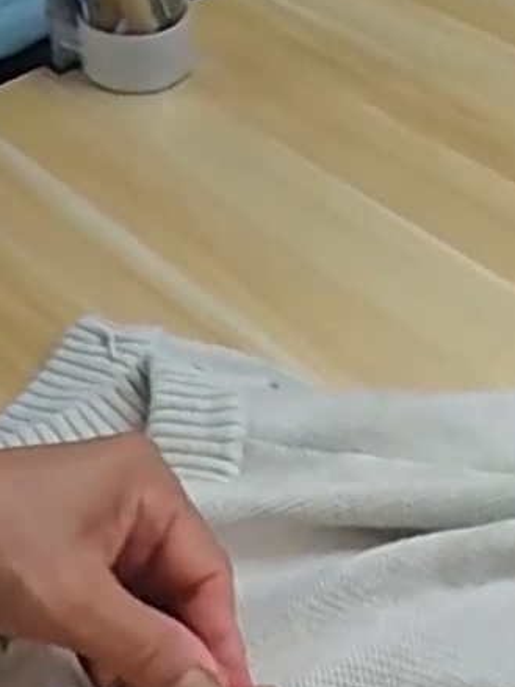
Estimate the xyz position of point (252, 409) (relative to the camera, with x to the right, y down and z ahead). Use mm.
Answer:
(-2, 29, 474)

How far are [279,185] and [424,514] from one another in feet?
1.000

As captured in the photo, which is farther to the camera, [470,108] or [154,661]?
[470,108]

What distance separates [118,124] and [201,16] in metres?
0.160

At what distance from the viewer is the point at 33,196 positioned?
0.659 m

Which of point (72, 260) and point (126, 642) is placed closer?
point (126, 642)

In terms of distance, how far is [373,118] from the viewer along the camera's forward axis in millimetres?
673

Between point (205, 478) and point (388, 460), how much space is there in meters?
0.080

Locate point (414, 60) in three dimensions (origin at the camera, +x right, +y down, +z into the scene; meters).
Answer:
(0.120, -0.219, 0.798)

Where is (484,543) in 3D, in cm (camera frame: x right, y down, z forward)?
(7.9, 6.9, 37.4)

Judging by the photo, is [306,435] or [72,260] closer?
[306,435]

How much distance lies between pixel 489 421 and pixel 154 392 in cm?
15.1

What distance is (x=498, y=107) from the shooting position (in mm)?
736

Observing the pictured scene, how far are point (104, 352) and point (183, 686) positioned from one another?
266mm

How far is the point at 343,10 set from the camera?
2.827ft

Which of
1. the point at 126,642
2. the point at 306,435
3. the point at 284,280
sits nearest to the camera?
the point at 126,642

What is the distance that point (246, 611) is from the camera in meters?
0.365

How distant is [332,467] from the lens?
1.494ft

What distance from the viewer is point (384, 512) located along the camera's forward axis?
392mm

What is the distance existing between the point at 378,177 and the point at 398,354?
0.500 ft

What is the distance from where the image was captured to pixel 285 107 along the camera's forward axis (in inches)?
27.83

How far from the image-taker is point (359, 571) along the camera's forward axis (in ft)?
1.209

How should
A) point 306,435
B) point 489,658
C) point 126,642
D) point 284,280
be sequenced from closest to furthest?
point 126,642, point 489,658, point 306,435, point 284,280
